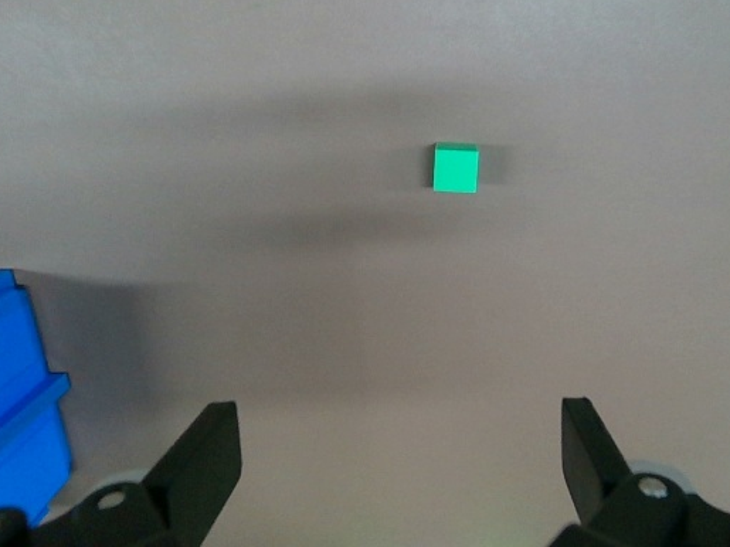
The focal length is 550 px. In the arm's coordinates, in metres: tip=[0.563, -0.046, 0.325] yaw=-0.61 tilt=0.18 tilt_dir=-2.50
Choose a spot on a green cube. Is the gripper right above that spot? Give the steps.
Green cube: at (454, 158)
Where the gripper would land: (440, 178)
Offset right in the picture ≈ 0.012 m
Offset up in the picture ≈ 0.017 m
Picture right, in the arm's axes = (cos(yaw), sin(yaw)) = (cos(-0.61), sin(-0.61)) = (0.820, -0.573)
Picture up, in the arm's axes = (-sin(yaw), cos(yaw)) = (0.573, 0.820)
Move = offset right * picture right + offset up * picture up = 0.012 * (0.820, -0.573) + 0.017 * (0.573, 0.820) = (0.020, 0.007) m
Target = tip + move = (0.563, -0.046) + (0.020, 0.007) = (0.583, -0.039) m
Distance to move = sqrt(0.020^2 + 0.007^2) = 0.021 m
Lined up (within 0.02 m)? 0.021 >= 0.02, so no
